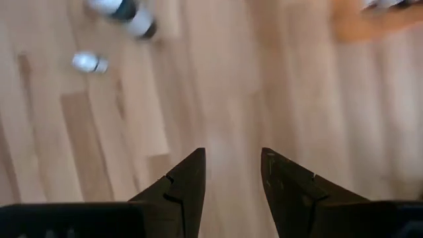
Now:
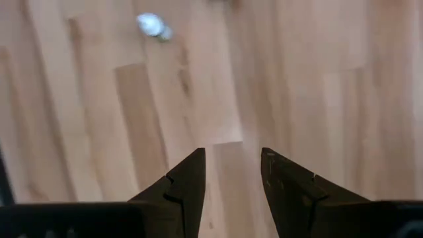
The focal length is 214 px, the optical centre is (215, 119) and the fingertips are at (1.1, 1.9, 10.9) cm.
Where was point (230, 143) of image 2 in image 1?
[160, 156]
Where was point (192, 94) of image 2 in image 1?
[126, 115]
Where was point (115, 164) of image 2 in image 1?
[61, 179]
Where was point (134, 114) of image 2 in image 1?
[78, 133]
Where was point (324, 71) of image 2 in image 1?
[229, 95]
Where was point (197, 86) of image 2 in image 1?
[130, 109]
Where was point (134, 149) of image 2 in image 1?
[78, 164]
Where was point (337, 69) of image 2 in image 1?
[238, 95]
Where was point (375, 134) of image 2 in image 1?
[270, 143]
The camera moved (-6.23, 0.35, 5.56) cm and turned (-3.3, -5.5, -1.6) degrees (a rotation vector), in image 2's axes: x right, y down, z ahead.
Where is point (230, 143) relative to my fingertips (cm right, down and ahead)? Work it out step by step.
Same point in image 1: (160, 156)
Lens distortion: small
Corrected for the turn = (160, 156) rotated by (3.3, 5.5, 1.6) degrees = (181, 142)
Shift in x = 181 - 230 = -49 px
Pixels from centre = 181 - 215 = -34 px
Depth = (focal length * move right - pixels from centre * move ahead) / shift = (214 * (-6.23) - (-34) * 5.56) / (-49) = (-1333.22 - (-189.04)) / (-49) = -1144.18 / (-49) = 23.4 cm
Right of the camera = (x - centre x) * depth / focal length = (230 - 215) * 23.4 / 214 = 1.6 cm
Down from the camera = (y - centre y) * depth / focal length = (143 - 119) * 23.4 / 214 = 2.6 cm
Offset = (right, down, depth) - fingertips = (1.6, 2.6, 23.4) - (1.1, 1.9, 10.9) = (0.5, 0.7, 12.5) cm
If I closed now, would that point be between the fingertips? no
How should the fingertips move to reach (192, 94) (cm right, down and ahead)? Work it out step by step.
Same point in image 1: (126, 115)
Lens distortion: small
Corrected for the turn = (126, 115) rotated by (3.3, 5.5, 1.6) degrees = (149, 101)
Shift in x = 149 - 192 = -43 px
Pixels from centre = 149 - 215 = -66 px
Depth = (focal length * move right - pixels from centre * move ahead) / shift = (214 * (-6.23) - (-66) * 5.56) / (-43) = (-1333.22 - (-366.96)) / (-43) = -966.26 / (-43) = 22.5 cm
Right of the camera = (x - centre x) * depth / focal length = (192 - 215) * 22.5 / 214 = -2.4 cm
Down from the camera = (y - centre y) * depth / focal length = (94 - 119) * 22.5 / 214 = -2.6 cm
Offset = (right, down, depth) - fingertips = (-2.4, -2.6, 22.5) - (1.1, 1.9, 10.9) = (-3.5, -4.5, 11.6) cm
If I closed now, would that point be between the fingertips? no
